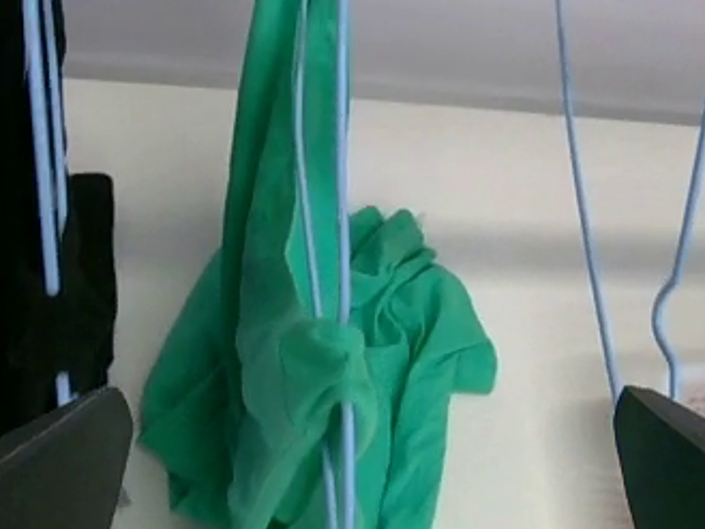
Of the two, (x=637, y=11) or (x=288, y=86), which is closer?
(x=288, y=86)

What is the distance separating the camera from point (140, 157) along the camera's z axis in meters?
0.72

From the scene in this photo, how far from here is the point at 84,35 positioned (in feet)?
2.46

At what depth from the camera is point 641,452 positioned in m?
0.14

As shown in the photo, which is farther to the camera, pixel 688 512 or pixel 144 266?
pixel 144 266

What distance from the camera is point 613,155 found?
2.774 feet

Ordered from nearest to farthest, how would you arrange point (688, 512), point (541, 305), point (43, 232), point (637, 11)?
1. point (688, 512)
2. point (43, 232)
3. point (541, 305)
4. point (637, 11)

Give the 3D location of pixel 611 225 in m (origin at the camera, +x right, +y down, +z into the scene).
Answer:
(0.248, -0.037, 0.797)

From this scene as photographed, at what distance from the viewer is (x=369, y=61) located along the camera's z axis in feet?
2.67

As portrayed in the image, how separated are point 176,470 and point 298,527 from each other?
0.19 meters

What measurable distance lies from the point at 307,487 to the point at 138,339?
11.53 inches

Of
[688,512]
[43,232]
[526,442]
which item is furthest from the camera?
[526,442]

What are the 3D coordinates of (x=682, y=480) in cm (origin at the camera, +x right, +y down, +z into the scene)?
(4.7, 3.1, 11.6)

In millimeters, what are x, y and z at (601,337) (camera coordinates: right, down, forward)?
(217, 64, 726)

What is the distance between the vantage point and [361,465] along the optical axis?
0.59m

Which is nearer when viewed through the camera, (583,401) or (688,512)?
(688,512)

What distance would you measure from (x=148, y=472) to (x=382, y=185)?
326 mm

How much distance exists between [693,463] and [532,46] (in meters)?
0.76

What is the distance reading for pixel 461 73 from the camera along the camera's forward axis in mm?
840

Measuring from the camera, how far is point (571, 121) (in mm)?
855

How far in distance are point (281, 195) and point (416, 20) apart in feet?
1.27

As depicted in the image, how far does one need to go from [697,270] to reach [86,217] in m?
0.55

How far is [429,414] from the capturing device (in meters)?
0.62
